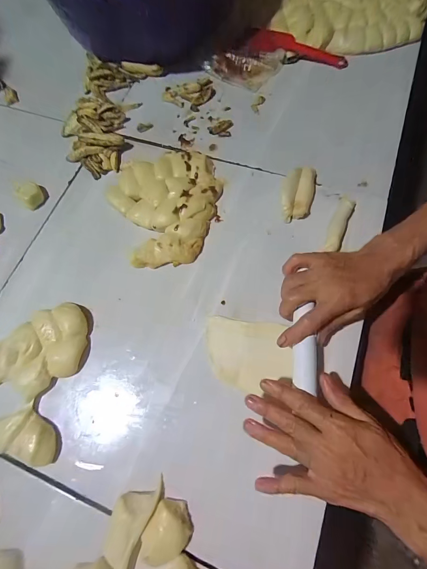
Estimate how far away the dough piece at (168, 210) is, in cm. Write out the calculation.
Edge pixels: (173, 151), (173, 265)
Physical size ≈ 17.7 cm
Size in pixels = 265 − 151 = 114 px
Focal length ≈ 280 px
Depth = focal length × physical size ÷ size in pixels = 280 × 17.7 ÷ 114 = 43.5 cm
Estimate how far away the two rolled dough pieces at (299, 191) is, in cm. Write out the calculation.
Edge pixels: (301, 167), (295, 219)
Physical size ≈ 7.9 cm
Size in pixels = √((301 − 295)² + (219 − 167)²) = 52 px
Depth = focal length × physical size ÷ size in pixels = 280 × 7.9 ÷ 52 = 42.5 cm
